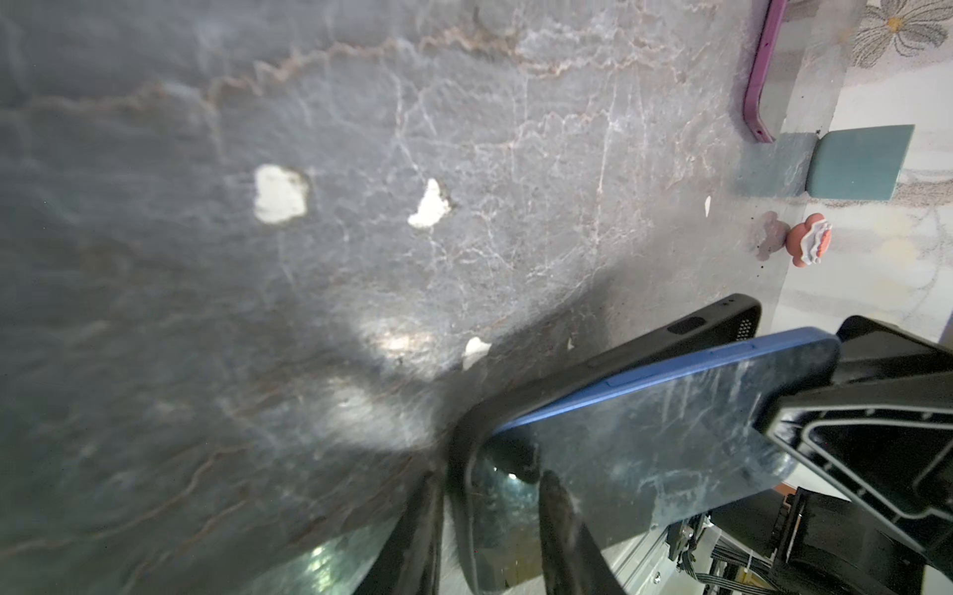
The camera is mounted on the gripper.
Of the gripper's right or left sides in the wrist camera view, which one has the phone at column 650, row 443? Answer in JSON. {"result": "right"}
Which border of the image, right or left, is nearer to the phone? Answer in JSON. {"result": "right"}
